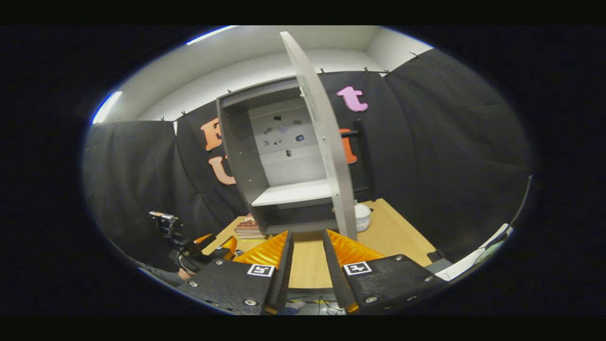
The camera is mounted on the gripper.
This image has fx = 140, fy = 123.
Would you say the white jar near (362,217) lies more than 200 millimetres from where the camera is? Yes
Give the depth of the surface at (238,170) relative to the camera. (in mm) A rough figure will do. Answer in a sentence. Along the camera's viewing axis, the surface at (238,170) is 571 millimetres out.
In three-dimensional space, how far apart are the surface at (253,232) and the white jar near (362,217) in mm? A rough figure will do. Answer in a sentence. Measured in 3D, the distance from the surface at (253,232) to the white jar near (362,217) is 584 millimetres.
